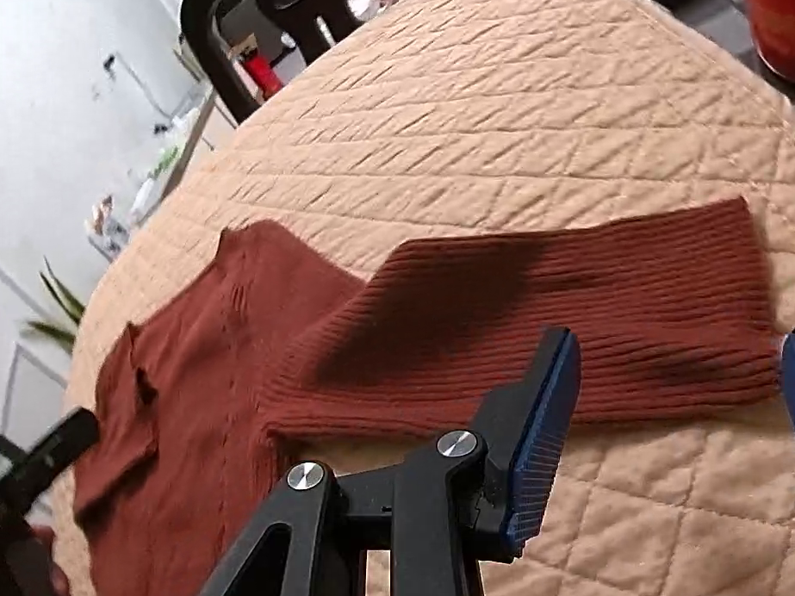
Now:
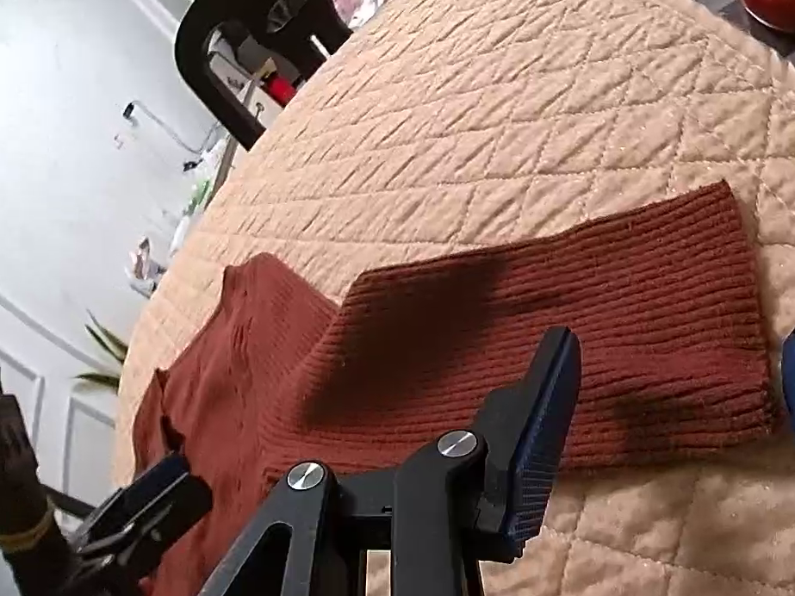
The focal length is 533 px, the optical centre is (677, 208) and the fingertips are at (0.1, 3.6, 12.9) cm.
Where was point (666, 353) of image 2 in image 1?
[689, 327]
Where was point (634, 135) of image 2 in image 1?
[659, 153]
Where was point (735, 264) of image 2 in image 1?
[749, 263]
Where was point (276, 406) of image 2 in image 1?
[280, 365]
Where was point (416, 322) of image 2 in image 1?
[453, 290]
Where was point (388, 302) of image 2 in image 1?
[431, 269]
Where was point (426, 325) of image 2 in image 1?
[460, 297]
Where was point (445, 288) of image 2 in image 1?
[486, 262]
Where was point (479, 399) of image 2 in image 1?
[506, 367]
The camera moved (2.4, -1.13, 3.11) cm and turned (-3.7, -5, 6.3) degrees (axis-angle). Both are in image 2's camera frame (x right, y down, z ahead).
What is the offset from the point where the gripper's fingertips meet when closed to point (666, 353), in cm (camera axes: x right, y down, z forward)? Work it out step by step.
Same point in image 1: (689, 327)
Lens distortion: small
Without the rotation = (689, 327) rotated by (3.7, 5, -6.3) degrees = (746, 287)
Shift in x = 746 − 666 = 80 px
Pixels from centre = 746 − 677 = 69 px
Depth = (focal length × move right − pixels from centre × move ahead) ÷ shift = (533 × 2.4 − 69 × 3.11) ÷ 80 = (1279.2 − 214.59) ÷ 80 = 1064.61 ÷ 80 = 13.3 cm
Right of the camera = (x − centre x) × depth ÷ focal length = (666 − 677) × 13.3 ÷ 533 = -0.3 cm
Down from the camera = (y − centre y) × depth ÷ focal length = (353 − 208) × 13.3 ÷ 533 = 3.6 cm
Offset = (right, down, depth) − fingertips = (-0.3, 3.6, 13.3) − (0.1, 3.6, 12.9) = (-0.4, 0.0, 0.4) cm
Is that point where the fingertips would close? yes
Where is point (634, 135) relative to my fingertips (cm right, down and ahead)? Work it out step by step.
Same point in image 1: (659, 153)
Lens distortion: small
Without the rotation = (659, 153) rotated by (3.7, 5, -6.3) degrees = (698, 118)
Shift in x = 698 − 634 = 64 px
Pixels from centre = 698 − 677 = 21 px
Depth = (focal length × move right − pixels from centre × move ahead) ÷ shift = (533 × 2.4 − 21 × 3.11) ÷ 64 = (1279.2 − 65.31) ÷ 64 = 1213.89 ÷ 64 = 19.0 cm
Right of the camera = (x − centre x) × depth ÷ focal length = (634 − 677) × 19.0 ÷ 533 = -1.5 cm
Down from the camera = (y − centre y) × depth ÷ focal length = (135 − 208) × 19.0 ÷ 533 = -2.6 cm
Offset = (right, down, depth) − fingertips = (-1.5, -2.6, 19.0) − (0.1, 3.6, 12.9) = (-1.6, -6.2, 6.1) cm
Is that point where the fingertips would close? no
